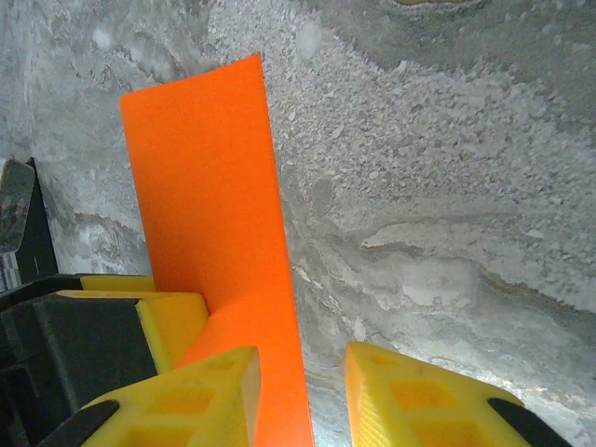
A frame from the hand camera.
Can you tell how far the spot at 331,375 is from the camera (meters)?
0.148 metres
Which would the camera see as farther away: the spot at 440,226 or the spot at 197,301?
the spot at 197,301
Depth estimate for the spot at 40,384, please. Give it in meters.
0.140 metres
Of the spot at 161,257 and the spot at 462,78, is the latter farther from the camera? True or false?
false
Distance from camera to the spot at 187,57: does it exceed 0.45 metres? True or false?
false
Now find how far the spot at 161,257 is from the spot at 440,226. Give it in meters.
0.160 metres
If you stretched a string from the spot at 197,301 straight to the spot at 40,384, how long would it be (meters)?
0.068 metres
